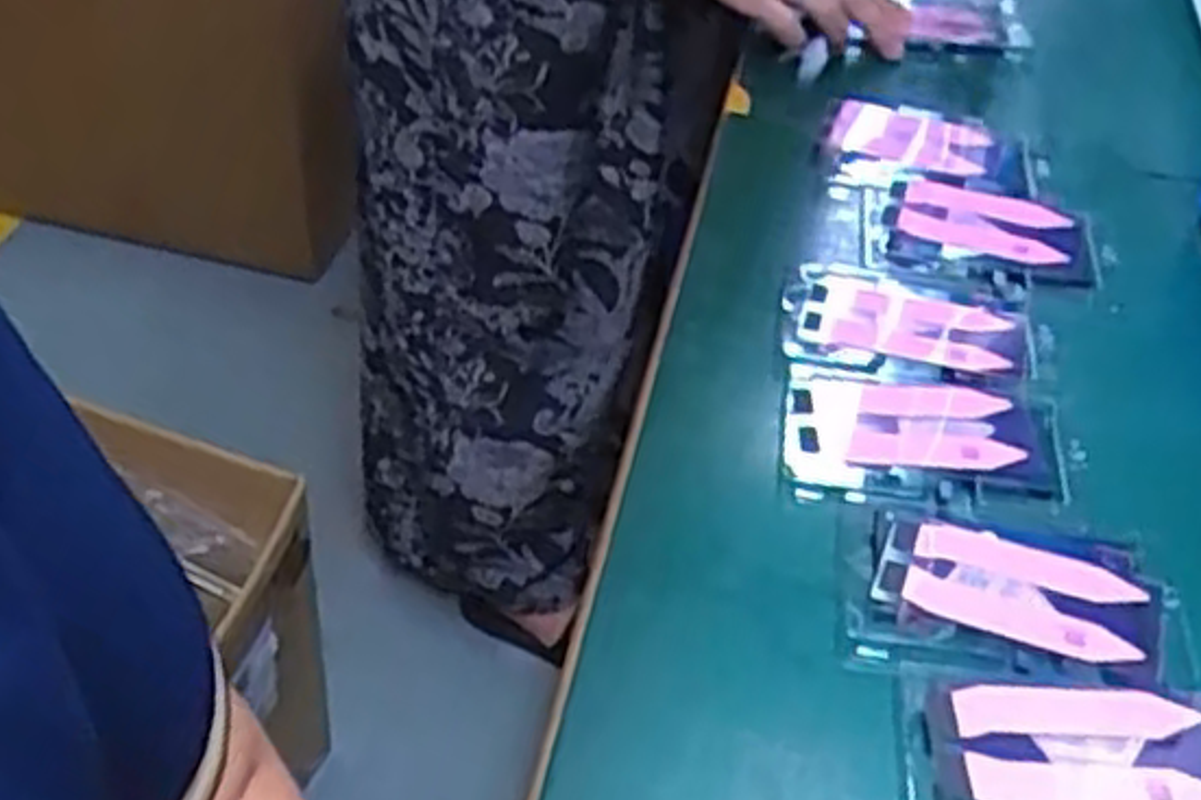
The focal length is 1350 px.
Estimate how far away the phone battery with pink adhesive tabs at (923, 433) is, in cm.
57.3
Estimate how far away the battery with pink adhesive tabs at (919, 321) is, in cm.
63.4
